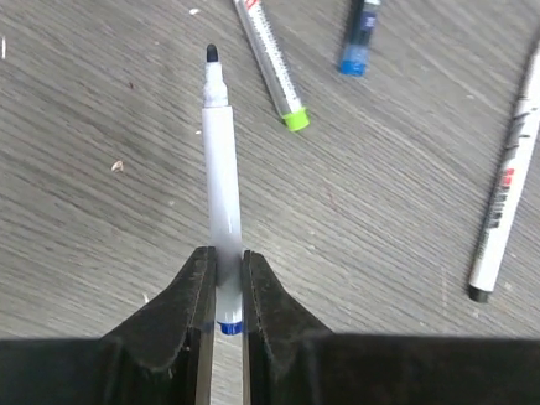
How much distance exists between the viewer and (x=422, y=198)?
0.766ft

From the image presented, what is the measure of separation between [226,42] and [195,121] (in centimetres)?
3.3

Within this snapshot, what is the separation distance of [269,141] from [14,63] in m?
0.100

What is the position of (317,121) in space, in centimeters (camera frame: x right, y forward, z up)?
(2.0, 20.8, 3.4)

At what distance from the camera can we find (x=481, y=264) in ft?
0.806

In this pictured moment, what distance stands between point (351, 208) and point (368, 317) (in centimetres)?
5.6

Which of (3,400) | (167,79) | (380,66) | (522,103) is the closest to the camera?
(3,400)

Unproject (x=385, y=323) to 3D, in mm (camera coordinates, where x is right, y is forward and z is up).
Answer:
(56, 242, -59)

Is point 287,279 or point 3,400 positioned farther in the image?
point 287,279

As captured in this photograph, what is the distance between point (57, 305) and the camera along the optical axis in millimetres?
187

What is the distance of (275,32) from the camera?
19.1 cm

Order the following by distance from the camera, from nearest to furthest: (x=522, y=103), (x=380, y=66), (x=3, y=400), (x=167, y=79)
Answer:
1. (x=3, y=400)
2. (x=167, y=79)
3. (x=380, y=66)
4. (x=522, y=103)

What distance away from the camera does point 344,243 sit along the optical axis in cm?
22.5

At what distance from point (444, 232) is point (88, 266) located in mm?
165

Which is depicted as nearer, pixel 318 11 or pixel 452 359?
pixel 452 359

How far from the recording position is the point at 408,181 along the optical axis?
0.229 metres

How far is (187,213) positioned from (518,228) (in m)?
0.171

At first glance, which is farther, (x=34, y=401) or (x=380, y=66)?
(x=380, y=66)

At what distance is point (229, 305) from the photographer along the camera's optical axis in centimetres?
14.5

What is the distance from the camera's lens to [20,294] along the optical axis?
0.595ft

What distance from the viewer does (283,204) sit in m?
0.210

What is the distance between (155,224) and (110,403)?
15.7 cm

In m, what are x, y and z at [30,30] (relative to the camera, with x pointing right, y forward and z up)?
(-0.084, 0.164, 0.061)
